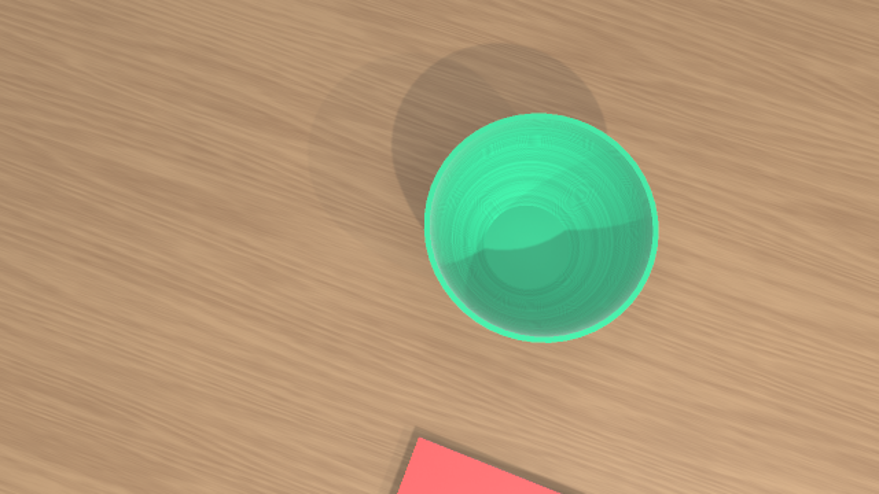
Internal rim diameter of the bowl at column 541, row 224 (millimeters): 85 mm
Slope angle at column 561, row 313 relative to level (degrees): 58°
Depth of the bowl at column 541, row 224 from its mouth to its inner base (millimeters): 45 mm
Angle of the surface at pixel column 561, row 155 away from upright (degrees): 27°
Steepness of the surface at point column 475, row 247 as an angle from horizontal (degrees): 47°
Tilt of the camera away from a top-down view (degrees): 11°
